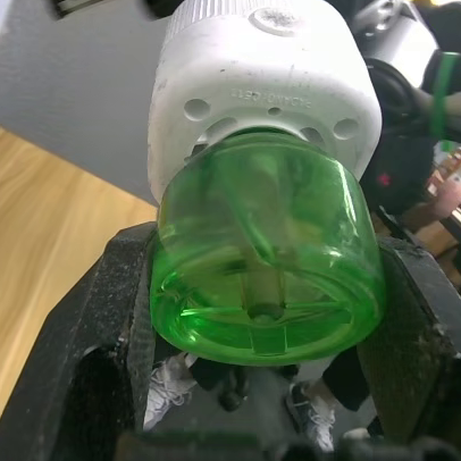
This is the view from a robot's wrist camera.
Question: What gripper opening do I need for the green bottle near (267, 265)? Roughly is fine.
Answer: 0.04m

